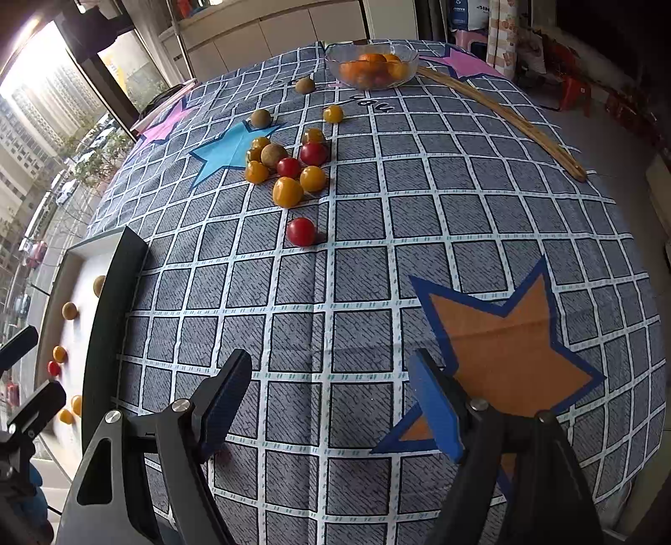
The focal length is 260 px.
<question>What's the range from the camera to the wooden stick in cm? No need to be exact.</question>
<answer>19</answer>
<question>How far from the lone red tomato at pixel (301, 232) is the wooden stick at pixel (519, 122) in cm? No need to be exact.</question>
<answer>28</answer>
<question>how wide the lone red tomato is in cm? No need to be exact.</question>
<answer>2</answer>
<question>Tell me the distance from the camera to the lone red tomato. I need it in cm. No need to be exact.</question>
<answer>17</answer>
